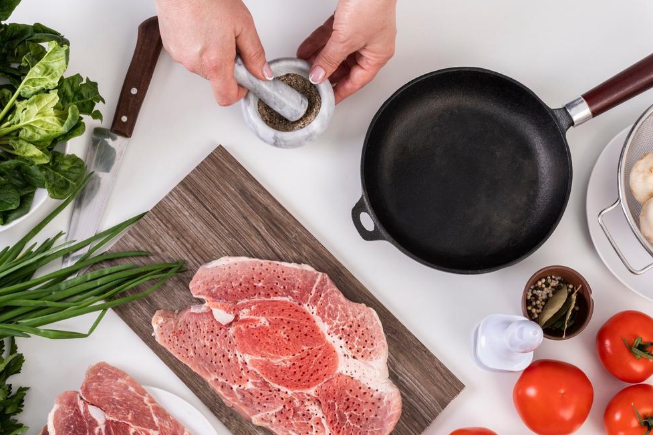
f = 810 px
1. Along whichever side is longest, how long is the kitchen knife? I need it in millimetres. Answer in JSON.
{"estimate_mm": 255}
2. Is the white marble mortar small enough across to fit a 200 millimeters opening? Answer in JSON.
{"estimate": true}
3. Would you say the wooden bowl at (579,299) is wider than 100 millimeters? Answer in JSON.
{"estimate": false}
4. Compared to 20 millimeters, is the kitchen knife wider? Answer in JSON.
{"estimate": true}
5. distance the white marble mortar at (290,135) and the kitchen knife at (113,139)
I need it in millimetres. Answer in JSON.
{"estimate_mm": 179}
